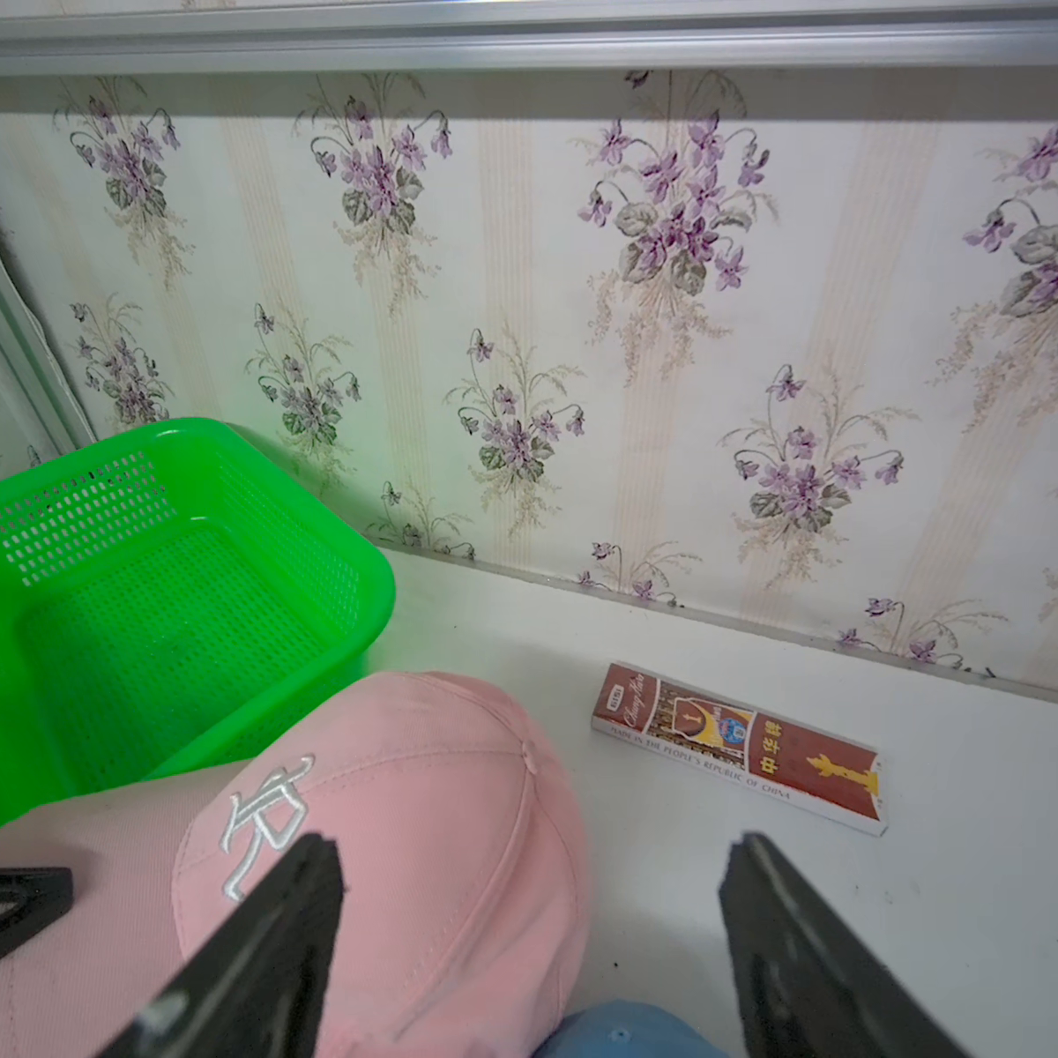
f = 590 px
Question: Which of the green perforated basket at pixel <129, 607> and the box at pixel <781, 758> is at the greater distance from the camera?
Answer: The green perforated basket.

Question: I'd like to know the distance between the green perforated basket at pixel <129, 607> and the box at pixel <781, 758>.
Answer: 540 mm.

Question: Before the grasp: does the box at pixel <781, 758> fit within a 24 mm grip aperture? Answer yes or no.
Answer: No.

